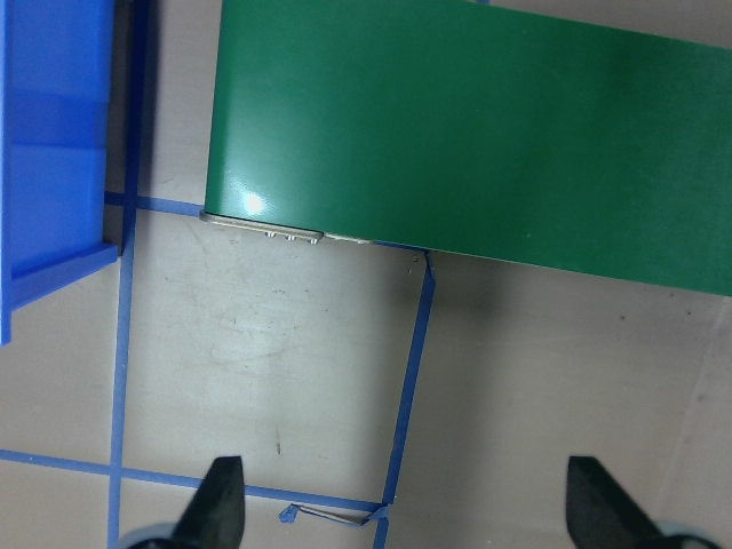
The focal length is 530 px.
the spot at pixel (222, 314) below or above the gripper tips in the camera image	above
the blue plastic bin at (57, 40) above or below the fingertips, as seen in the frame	above
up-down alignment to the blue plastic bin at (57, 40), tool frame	18.0 centimetres up
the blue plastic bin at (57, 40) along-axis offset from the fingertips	17.1 centimetres
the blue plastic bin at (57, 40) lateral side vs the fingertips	left
